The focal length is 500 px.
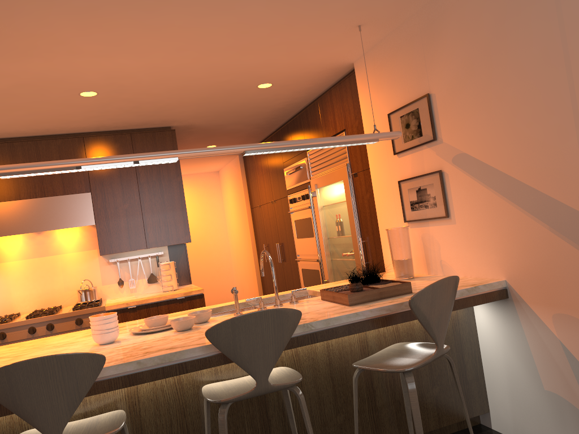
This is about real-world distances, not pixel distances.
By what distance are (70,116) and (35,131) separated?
1.81ft

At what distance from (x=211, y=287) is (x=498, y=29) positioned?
726 cm

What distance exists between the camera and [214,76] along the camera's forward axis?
3.81 metres

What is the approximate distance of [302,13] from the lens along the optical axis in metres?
2.92

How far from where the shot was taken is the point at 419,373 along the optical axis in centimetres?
286

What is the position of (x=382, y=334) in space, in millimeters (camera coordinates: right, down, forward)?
(519, 655, 2798)

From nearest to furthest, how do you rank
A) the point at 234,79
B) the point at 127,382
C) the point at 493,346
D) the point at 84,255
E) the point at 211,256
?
the point at 127,382 → the point at 493,346 → the point at 234,79 → the point at 84,255 → the point at 211,256

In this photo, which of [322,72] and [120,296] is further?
[120,296]

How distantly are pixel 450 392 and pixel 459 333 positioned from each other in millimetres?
341

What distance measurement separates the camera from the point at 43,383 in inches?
69.8

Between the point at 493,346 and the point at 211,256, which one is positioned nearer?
the point at 493,346

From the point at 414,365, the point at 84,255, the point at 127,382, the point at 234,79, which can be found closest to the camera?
the point at 127,382

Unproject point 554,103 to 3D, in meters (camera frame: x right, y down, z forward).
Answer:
(1.21, -0.52, 2.29)

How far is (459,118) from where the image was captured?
2.90 m

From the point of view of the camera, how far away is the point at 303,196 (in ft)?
17.9

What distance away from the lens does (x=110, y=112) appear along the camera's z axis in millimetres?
4350

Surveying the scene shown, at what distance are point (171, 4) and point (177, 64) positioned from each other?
0.88 metres

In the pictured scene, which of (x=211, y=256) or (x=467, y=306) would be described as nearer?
(x=467, y=306)

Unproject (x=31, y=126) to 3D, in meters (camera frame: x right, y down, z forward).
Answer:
(-2.27, -0.80, 4.43)

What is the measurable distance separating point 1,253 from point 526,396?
15.2 ft

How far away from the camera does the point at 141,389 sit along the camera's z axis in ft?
7.77

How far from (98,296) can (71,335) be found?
214 cm

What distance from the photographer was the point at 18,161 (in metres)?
4.68
